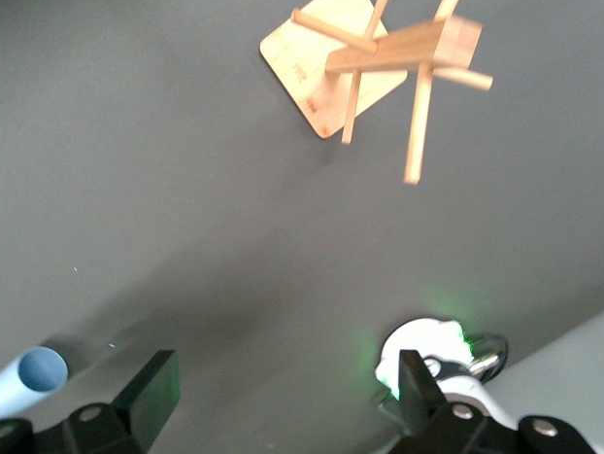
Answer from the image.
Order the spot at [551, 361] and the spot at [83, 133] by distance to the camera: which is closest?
spot at [83, 133]
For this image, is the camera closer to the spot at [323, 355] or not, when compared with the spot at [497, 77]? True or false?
False
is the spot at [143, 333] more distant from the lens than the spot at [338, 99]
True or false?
True
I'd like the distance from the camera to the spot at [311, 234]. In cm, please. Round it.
63
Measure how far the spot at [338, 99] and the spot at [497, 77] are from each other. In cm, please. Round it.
26
